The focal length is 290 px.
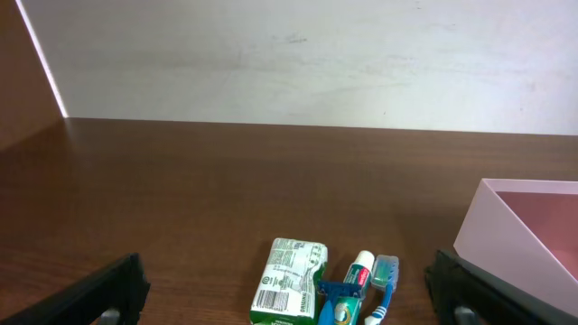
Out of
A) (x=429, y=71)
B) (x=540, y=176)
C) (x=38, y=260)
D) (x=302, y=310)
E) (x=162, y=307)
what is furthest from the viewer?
(x=429, y=71)

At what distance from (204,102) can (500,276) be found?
1.835ft

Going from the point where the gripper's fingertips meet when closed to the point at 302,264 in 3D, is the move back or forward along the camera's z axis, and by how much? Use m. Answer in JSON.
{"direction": "forward", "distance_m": 0.174}

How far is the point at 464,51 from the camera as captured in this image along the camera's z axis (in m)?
0.531

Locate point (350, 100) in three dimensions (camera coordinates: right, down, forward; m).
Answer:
(0.124, -0.127, 0.593)

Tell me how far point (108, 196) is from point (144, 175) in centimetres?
6.0

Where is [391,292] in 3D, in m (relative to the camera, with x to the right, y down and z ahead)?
(0.094, 0.119, 0.269)

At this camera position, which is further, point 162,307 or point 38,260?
point 38,260

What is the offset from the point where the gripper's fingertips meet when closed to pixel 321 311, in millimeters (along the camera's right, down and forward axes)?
(26, 87, 141)

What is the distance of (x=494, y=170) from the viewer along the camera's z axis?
0.480 meters

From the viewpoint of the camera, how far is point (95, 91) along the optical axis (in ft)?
2.024

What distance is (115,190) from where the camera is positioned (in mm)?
416

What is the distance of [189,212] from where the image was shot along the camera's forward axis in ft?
1.239

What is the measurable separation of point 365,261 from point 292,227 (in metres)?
0.102

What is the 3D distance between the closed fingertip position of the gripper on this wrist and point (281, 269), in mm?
179

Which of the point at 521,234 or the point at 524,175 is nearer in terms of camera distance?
the point at 521,234

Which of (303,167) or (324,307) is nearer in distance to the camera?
(324,307)

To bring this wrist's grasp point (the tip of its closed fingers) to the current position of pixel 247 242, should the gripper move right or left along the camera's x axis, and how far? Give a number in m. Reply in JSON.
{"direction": "left", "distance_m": 0.048}

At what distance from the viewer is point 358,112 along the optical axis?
0.605 metres

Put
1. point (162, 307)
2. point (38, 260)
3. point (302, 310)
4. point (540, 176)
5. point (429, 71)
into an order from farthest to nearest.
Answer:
point (429, 71) → point (540, 176) → point (38, 260) → point (162, 307) → point (302, 310)

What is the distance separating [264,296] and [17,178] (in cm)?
44.9

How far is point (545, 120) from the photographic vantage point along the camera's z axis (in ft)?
1.925

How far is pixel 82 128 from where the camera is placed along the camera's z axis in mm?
603

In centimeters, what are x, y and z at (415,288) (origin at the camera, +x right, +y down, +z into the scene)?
(12.3, 12.2, 28.5)

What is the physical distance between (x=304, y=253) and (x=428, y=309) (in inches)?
4.85

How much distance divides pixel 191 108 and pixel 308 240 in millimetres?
419

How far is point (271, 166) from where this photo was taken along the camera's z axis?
0.479m
